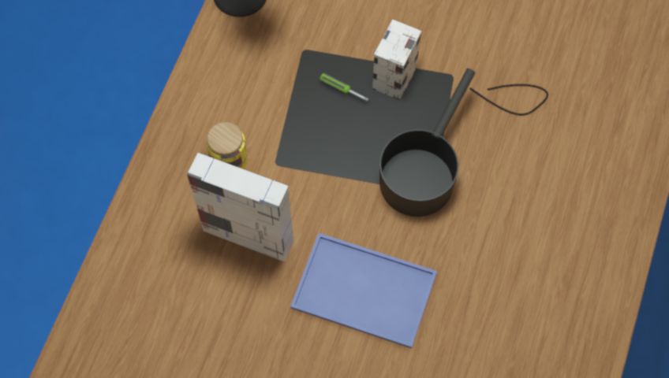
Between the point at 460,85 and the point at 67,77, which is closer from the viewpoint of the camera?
the point at 460,85

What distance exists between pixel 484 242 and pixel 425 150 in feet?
0.827

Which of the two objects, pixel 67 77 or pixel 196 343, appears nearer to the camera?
pixel 196 343

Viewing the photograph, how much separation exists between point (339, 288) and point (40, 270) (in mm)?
1309

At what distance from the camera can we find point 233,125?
8.202 feet

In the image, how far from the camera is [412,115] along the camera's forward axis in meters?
2.640

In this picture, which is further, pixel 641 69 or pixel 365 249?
pixel 641 69

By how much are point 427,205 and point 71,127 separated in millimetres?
1556

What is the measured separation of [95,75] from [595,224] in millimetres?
1833

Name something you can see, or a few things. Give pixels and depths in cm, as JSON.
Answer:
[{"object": "screwdriver", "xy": [339, 86], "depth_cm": 264.8}, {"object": "box", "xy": [396, 59], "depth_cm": 251.7}]

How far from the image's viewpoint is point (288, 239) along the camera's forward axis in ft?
8.031

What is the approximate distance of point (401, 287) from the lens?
8.105ft

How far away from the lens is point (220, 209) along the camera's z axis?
235.7 cm

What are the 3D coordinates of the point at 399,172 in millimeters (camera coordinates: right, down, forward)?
(145, -36, 2577)

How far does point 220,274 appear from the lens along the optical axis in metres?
2.487

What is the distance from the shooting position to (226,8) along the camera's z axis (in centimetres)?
273.9

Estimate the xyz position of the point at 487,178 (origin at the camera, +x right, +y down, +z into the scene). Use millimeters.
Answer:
(342, -24, 2576)

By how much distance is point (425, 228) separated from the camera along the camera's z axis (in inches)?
99.52
